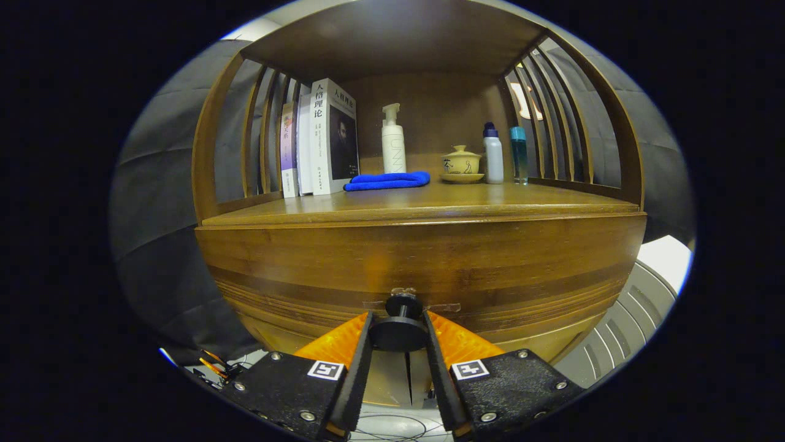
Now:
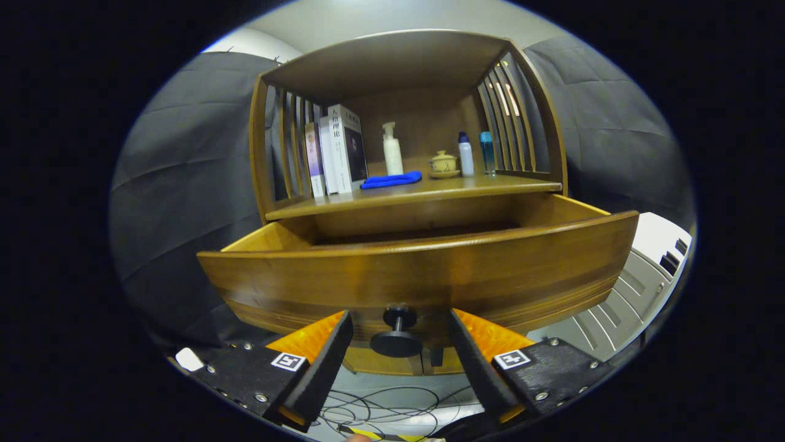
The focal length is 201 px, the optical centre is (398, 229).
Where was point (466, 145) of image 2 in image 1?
[494, 140]
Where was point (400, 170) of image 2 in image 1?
[401, 168]
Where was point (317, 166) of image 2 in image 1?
[291, 157]
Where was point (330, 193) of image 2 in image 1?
[303, 193]
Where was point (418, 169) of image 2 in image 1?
[427, 168]
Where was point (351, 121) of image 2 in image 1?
[341, 102]
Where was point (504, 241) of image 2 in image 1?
moved
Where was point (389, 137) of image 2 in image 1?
[390, 123]
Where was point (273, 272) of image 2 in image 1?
moved
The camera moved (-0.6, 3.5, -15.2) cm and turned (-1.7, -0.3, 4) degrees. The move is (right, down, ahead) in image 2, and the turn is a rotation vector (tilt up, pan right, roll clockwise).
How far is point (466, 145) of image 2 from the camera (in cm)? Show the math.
Same point in image 1: (494, 140)
Lens distortion: too large to triangulate
Depth ≈ 45.8 cm
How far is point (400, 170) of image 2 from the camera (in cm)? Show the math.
Same point in image 1: (401, 168)
Lens distortion: too large to triangulate
Depth ≈ 52.0 cm
